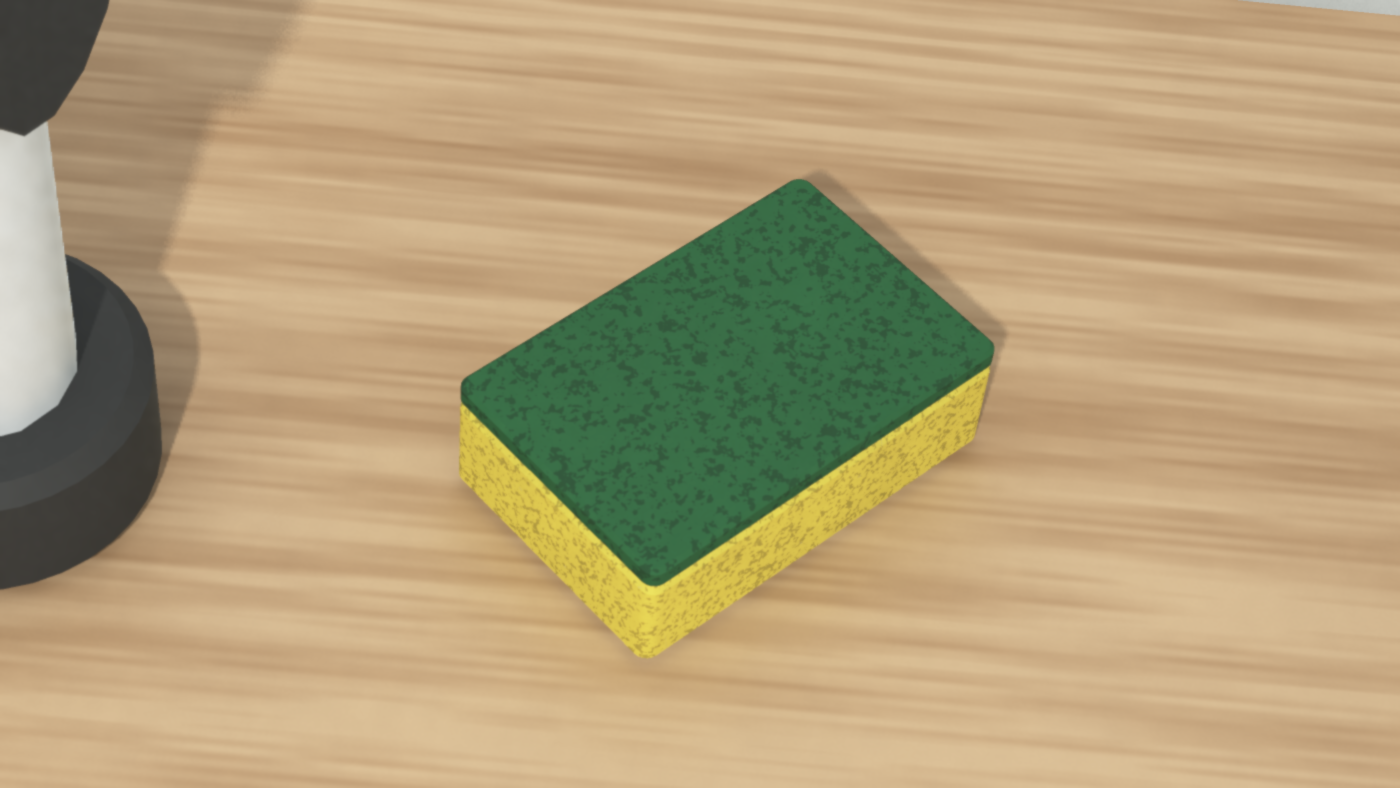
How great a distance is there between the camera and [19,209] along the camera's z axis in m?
0.588

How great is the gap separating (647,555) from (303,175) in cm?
15.8

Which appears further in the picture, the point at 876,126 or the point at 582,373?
the point at 876,126

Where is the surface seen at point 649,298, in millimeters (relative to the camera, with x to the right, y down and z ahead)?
(-11, -21, 670)

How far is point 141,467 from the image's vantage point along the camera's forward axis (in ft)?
2.138

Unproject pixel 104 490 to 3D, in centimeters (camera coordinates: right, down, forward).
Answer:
(-12.5, 2.0, 64.0)

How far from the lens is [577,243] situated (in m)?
0.723

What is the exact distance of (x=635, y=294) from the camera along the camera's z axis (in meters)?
0.670

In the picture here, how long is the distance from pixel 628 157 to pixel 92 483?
0.170m

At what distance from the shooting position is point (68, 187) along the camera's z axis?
722 millimetres

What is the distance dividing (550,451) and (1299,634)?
0.169 m

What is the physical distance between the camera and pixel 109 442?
2.083 feet

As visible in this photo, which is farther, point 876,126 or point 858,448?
point 876,126

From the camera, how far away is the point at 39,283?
1.992ft

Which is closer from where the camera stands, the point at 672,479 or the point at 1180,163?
the point at 672,479

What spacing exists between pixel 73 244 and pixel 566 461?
0.479ft

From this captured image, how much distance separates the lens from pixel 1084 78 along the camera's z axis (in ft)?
2.526

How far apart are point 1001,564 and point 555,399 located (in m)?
0.106

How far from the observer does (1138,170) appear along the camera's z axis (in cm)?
75.1

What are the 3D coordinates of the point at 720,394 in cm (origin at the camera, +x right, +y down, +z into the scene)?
(0.4, 0.0, 65.4)
